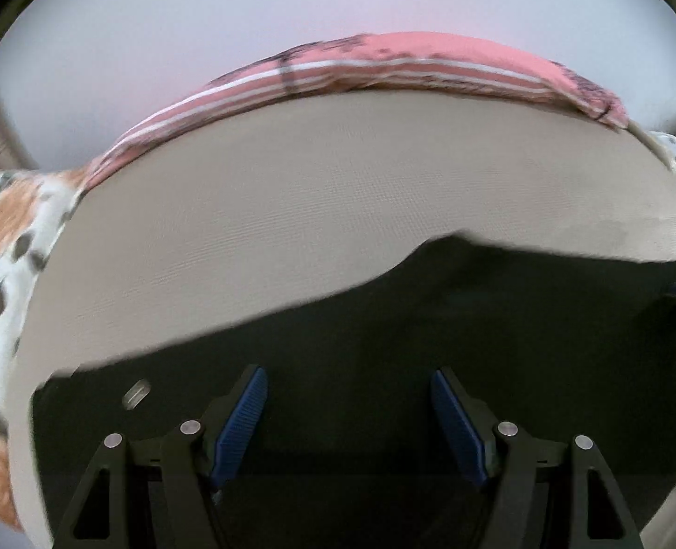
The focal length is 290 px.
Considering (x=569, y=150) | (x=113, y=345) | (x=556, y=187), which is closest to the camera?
(x=113, y=345)

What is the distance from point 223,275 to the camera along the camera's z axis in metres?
0.202

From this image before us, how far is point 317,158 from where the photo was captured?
0.875 ft

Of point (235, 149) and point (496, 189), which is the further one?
point (235, 149)

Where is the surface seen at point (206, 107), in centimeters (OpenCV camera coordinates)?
(-18.7, -24.1, 33.0)

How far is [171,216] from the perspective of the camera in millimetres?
252

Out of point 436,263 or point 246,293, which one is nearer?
point 436,263

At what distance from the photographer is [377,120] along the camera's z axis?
30.1 cm

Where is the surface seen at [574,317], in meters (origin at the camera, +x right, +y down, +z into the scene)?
(0.144, 0.024, 0.131)

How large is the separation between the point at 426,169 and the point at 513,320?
164 mm

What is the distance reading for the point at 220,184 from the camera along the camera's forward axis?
26.6 cm

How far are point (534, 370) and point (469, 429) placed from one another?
7.7 cm

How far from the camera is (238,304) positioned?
0.615ft

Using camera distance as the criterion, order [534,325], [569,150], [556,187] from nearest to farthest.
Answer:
[534,325], [556,187], [569,150]

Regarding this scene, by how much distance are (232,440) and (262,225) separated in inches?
6.99

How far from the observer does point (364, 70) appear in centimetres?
31.3

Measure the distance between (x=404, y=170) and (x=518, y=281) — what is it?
145 millimetres

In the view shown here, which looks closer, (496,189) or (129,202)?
(496,189)

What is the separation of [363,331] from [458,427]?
70mm

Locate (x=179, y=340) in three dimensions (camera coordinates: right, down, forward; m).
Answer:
(-0.112, 0.045, 0.177)

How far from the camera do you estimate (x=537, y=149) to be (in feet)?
0.859

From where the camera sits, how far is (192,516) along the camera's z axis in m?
0.039

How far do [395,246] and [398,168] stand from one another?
0.093 m
